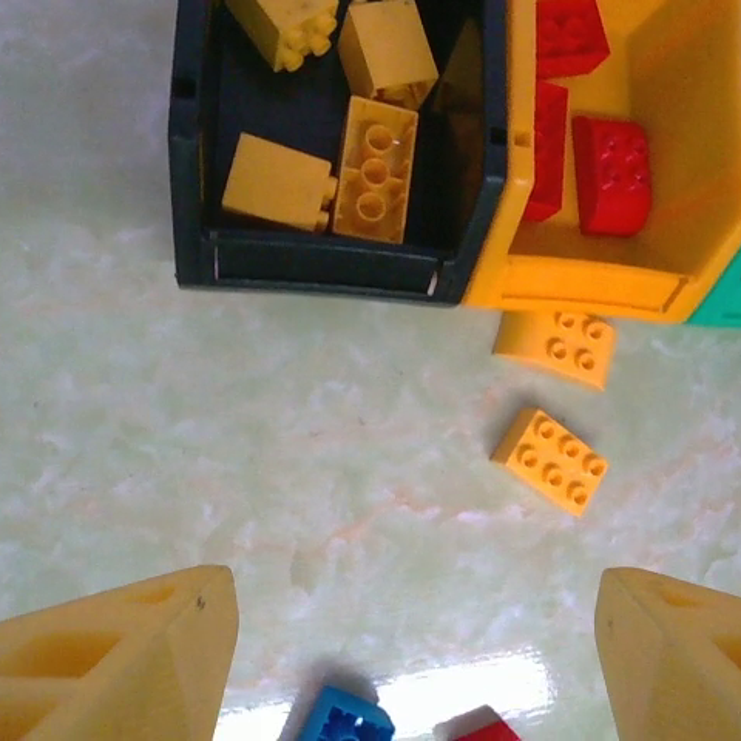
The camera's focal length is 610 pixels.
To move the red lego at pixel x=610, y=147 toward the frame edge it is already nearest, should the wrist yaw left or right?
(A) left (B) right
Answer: A
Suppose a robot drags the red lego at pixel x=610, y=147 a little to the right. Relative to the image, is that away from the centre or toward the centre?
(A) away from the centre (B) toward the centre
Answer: A
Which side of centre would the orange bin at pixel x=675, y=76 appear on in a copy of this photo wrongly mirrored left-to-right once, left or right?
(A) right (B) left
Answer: B
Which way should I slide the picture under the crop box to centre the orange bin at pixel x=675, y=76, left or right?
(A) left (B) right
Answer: A
